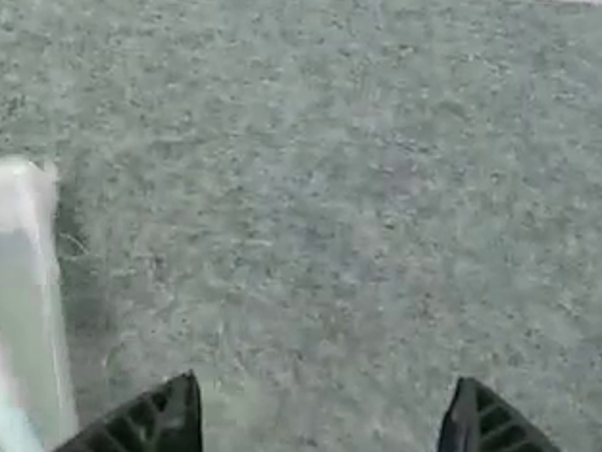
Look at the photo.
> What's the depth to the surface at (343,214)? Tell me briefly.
Depth: 32.6 centimeters.
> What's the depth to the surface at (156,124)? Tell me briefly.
Depth: 34.8 centimeters.
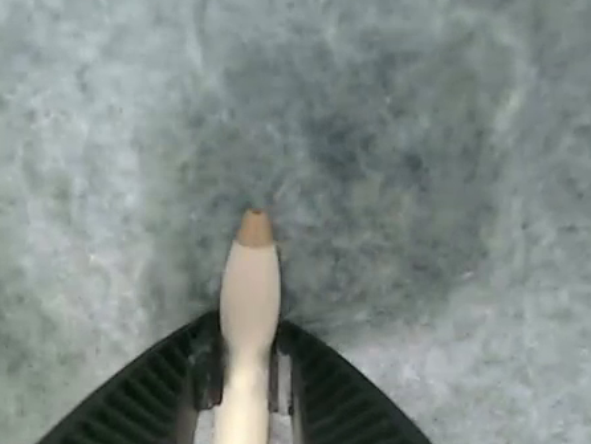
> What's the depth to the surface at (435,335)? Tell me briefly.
Depth: 11.9 centimeters.
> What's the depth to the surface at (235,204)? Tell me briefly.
Depth: 10.9 centimeters.
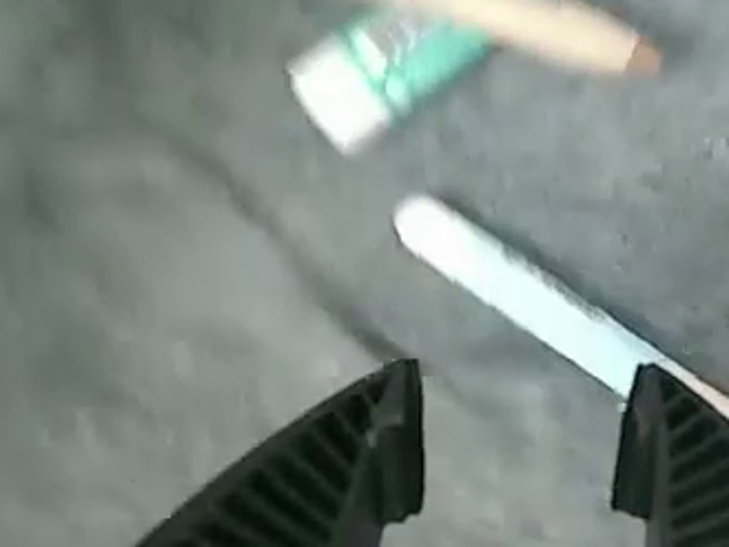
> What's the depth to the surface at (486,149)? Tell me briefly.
Depth: 20.8 centimeters.
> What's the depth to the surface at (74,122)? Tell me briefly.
Depth: 21.7 centimeters.
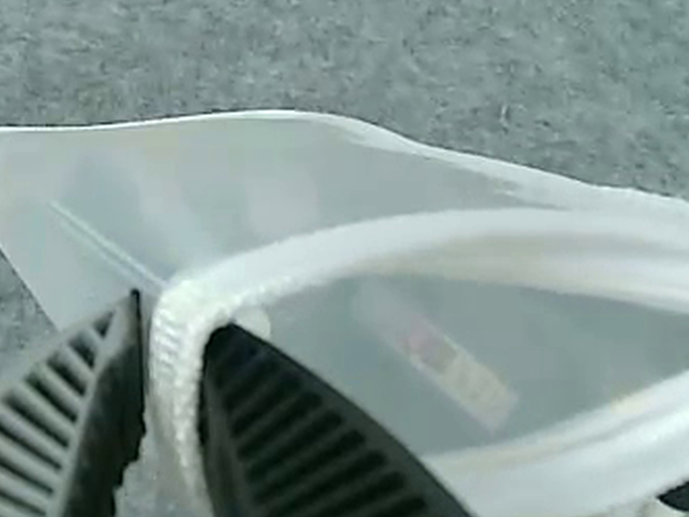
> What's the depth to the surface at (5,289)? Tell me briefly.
Depth: 30.8 centimeters.
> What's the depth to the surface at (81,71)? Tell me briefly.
Depth: 35.4 centimeters.
